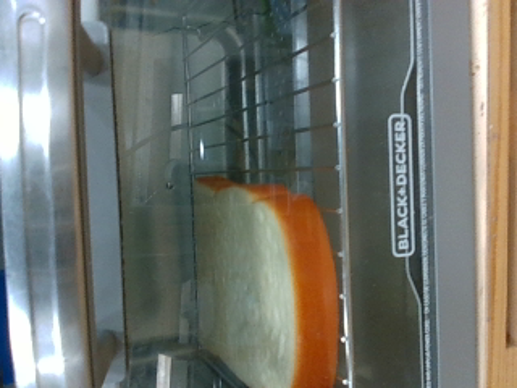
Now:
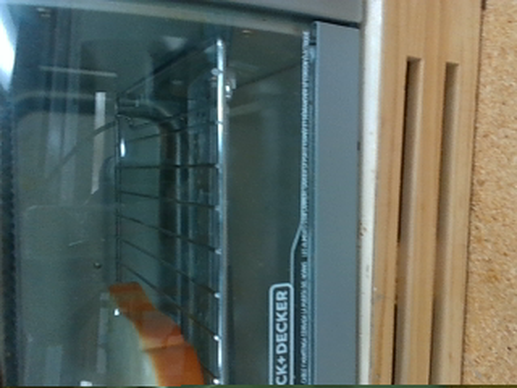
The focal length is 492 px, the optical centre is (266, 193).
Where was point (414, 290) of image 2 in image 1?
out of view
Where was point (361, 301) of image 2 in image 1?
[476, 141]
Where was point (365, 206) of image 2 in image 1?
[478, 41]
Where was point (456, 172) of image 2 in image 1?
out of view
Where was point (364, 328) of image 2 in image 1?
[480, 169]
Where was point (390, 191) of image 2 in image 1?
[501, 26]
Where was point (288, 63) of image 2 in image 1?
out of view
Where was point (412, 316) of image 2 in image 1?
out of view
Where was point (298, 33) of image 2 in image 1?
out of view
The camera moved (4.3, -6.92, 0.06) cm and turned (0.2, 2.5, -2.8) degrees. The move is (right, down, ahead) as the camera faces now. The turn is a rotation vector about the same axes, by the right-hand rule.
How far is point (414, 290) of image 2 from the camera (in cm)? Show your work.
Same point in image 1: out of view, so can't triangulate
Depth by eye ~ 24.4 cm
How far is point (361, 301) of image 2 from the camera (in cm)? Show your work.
Same point in image 1: (476, 141)
Lens distortion: small
Without the rotation = (476, 141) rotated by (-0.2, -2.5, 2.8) degrees = (453, 153)
Parallax in y = 153 - 301 = -148 px
Pixels from centre = 153 - 193 = -40 px
Depth = (focal length * move down - pixels from centre * move ahead) / parallax = (492 * (-6.92) - (-40) * 0.06) / (-148) = (-3404.64 - (-2.4)) / (-148) = -3402.24 / (-148) = 23.0 cm
